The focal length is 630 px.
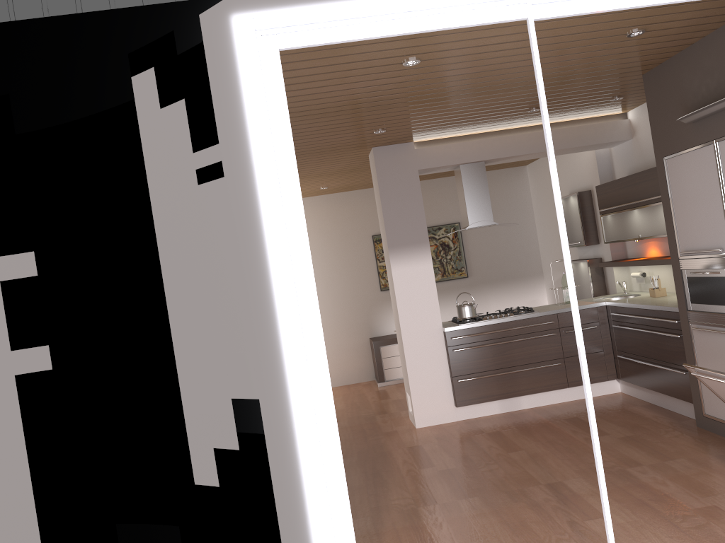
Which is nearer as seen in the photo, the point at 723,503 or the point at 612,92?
the point at 723,503

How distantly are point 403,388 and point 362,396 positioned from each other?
1.73 ft

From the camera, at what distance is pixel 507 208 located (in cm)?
905

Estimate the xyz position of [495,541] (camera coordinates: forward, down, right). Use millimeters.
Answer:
(3400, 1463, 723)

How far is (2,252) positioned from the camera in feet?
7.75

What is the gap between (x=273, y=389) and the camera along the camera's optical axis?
8.00 ft

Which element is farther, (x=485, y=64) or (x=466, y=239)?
(x=466, y=239)

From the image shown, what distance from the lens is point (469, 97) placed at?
461 centimetres

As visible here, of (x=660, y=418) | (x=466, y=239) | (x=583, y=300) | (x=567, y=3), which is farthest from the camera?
(x=466, y=239)

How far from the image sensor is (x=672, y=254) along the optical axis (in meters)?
4.73

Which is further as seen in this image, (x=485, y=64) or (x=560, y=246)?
(x=560, y=246)

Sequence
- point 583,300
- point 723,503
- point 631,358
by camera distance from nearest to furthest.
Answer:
point 723,503 → point 631,358 → point 583,300

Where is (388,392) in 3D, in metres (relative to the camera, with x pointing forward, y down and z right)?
(7.85, 1.52, 0.32)

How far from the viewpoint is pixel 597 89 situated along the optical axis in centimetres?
500

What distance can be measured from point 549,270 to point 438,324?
11.4 feet

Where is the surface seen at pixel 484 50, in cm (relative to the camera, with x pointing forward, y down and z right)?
(359, -127, 70)

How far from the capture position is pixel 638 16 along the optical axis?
3.42 meters

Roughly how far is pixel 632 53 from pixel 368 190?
508cm

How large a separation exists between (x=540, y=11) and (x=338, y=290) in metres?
6.49

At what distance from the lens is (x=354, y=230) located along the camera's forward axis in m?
8.88

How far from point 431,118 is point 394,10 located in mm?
2658

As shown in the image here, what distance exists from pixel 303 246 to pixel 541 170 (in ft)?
22.2

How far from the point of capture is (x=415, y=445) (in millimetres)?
5402
